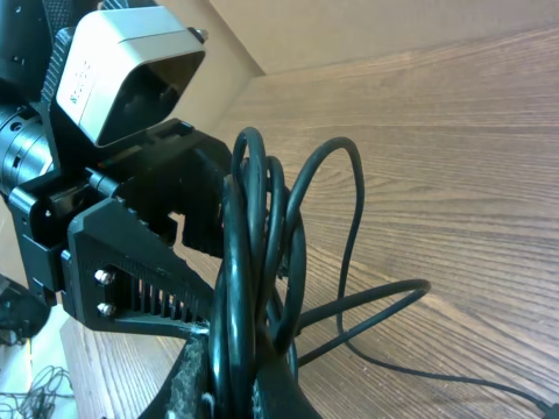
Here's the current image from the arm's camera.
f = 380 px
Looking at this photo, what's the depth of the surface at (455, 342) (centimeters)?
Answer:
33.9 cm
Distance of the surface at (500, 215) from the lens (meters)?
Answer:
0.384 m
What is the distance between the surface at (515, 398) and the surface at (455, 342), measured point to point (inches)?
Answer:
2.2 in
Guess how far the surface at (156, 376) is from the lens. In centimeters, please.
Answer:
53.5 cm
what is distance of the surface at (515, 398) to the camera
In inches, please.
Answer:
11.6 in
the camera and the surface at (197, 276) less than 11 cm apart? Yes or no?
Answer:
no
